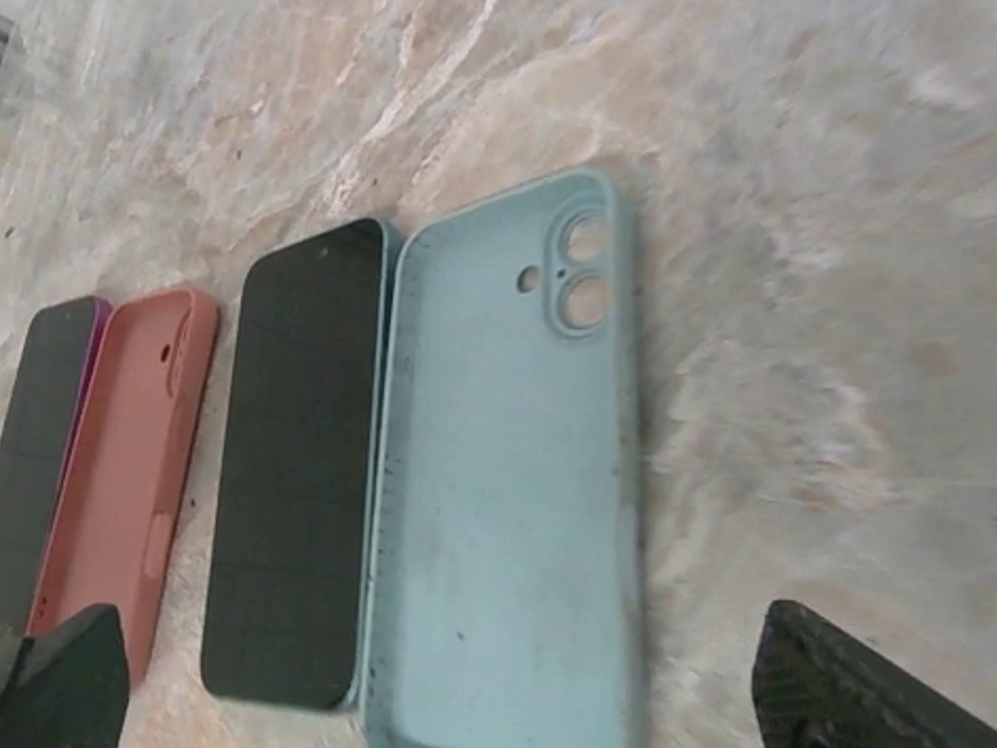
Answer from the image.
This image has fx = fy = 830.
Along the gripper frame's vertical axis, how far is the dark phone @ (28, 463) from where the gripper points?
Move 135 mm down.
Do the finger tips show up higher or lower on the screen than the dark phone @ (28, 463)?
The finger tips are lower in the frame.
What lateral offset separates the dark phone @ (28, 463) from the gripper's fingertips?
It's 183 mm left.
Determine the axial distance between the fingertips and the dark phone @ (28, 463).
235 mm ahead.
